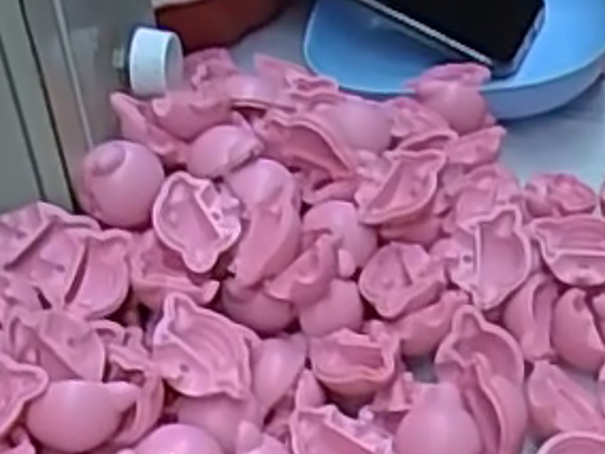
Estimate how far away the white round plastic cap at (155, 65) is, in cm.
45.3
